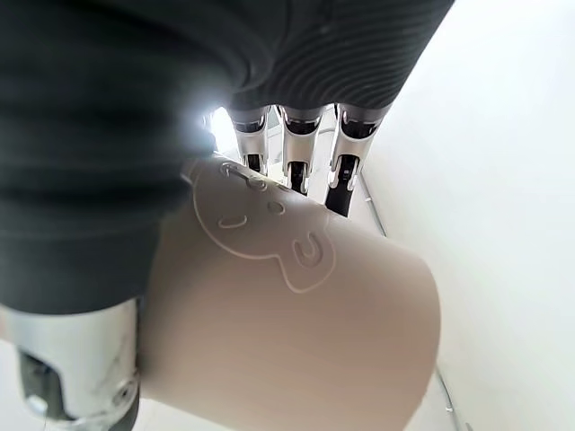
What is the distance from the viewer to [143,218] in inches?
2.17

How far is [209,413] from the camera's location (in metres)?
0.091

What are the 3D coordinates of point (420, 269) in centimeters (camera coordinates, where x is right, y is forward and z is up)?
(5.6, 11.1, -1.6)

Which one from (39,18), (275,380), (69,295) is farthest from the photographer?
(275,380)

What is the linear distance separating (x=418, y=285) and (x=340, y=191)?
0.064 m

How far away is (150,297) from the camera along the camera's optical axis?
0.080m

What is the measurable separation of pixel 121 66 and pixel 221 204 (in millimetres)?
54

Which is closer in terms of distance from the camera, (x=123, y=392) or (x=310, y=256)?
(x=123, y=392)

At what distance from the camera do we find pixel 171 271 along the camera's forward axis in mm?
82

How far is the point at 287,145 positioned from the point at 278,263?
0.275 ft

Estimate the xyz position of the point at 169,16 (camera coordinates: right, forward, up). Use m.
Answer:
(-0.015, 0.041, 0.031)

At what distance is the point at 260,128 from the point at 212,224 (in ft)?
0.251

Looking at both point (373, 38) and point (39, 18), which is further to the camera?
point (373, 38)

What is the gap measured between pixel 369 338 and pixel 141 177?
0.080 metres

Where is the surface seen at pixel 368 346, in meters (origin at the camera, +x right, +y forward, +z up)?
(0.030, 0.090, -0.037)

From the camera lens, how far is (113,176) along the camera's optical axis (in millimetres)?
49

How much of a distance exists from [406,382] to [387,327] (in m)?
0.019

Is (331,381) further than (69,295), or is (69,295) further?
(331,381)

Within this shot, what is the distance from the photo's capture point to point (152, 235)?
63mm

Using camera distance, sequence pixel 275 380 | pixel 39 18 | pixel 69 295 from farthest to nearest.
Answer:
pixel 275 380, pixel 69 295, pixel 39 18

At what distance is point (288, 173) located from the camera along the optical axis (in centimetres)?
17.0

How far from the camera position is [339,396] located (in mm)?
90

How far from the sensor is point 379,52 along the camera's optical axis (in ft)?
0.230
